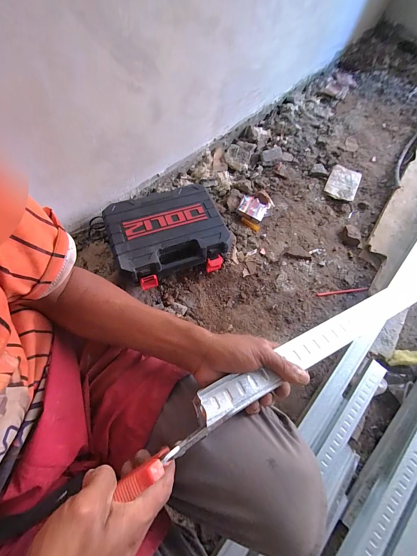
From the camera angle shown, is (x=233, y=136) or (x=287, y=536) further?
(x=233, y=136)

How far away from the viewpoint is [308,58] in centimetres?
90.1

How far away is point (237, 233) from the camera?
2.491 feet

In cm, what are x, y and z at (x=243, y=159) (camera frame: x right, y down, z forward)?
(12.3, -42.8, 86.1)

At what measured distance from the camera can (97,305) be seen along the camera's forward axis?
0.30 meters

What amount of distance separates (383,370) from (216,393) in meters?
0.52

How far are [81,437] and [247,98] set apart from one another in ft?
3.31

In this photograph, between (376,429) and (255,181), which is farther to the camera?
(255,181)

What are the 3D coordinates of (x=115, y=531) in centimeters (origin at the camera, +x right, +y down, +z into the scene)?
(-6.7, 18.0, 17.7)

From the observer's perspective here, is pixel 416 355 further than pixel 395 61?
No

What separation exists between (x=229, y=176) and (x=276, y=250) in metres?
0.32

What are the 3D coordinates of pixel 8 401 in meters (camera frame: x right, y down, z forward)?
(-0.206, 0.126, 0.243)

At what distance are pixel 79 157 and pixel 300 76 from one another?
0.95 meters

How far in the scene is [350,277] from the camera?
0.75 metres

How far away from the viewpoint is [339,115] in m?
1.02

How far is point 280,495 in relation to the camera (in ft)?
0.78

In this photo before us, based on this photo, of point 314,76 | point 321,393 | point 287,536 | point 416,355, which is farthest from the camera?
point 314,76

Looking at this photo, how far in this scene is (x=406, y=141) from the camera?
3.168ft

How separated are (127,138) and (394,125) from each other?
111.8cm

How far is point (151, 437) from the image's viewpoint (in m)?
0.28

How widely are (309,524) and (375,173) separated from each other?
1.04 metres

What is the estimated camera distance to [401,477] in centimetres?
48.4

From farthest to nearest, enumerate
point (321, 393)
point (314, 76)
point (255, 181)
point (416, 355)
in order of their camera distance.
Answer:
point (314, 76) → point (255, 181) → point (416, 355) → point (321, 393)
